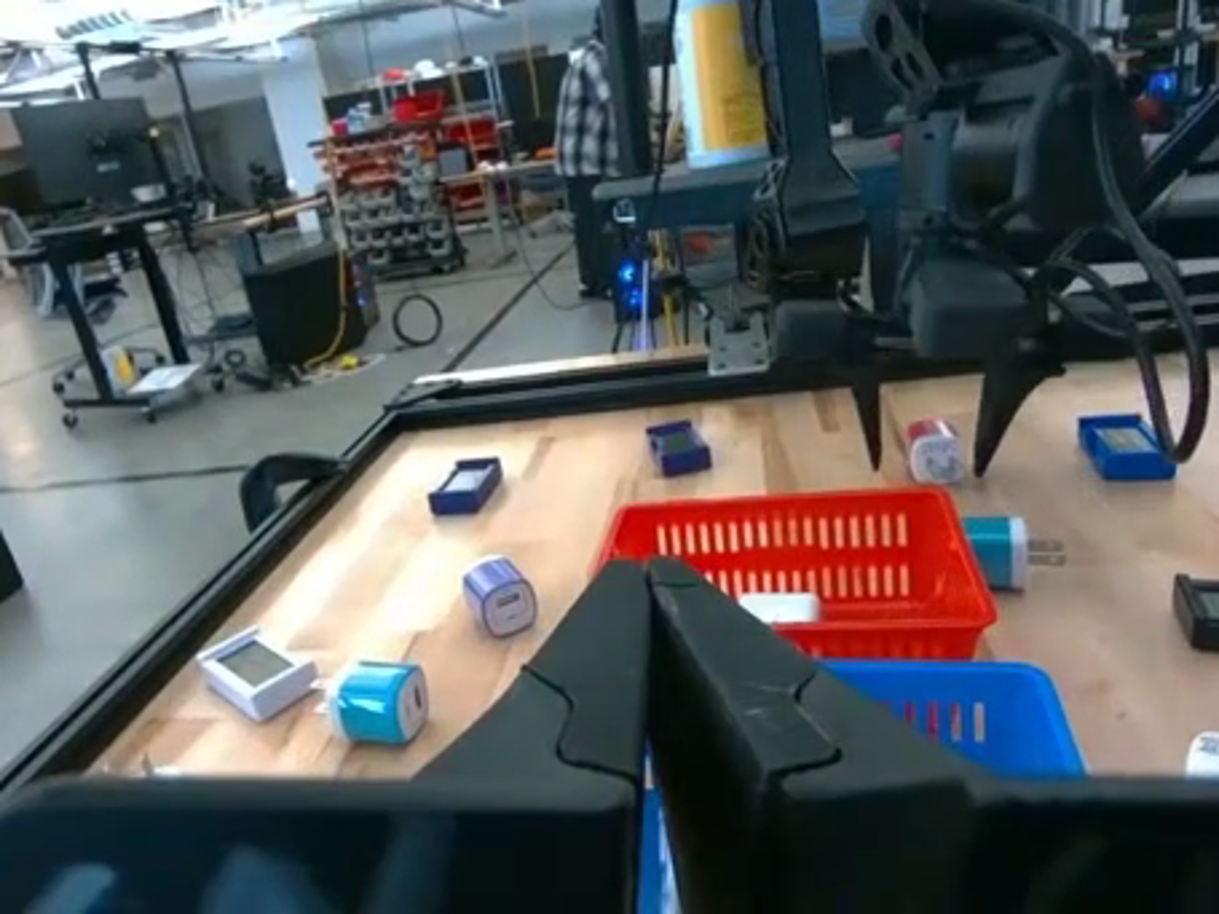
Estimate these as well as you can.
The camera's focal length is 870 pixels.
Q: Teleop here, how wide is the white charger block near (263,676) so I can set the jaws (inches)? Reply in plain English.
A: I'd put it at 1.3 inches.
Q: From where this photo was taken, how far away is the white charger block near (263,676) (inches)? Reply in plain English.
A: The white charger block near (263,676) sits about 16.6 inches away.
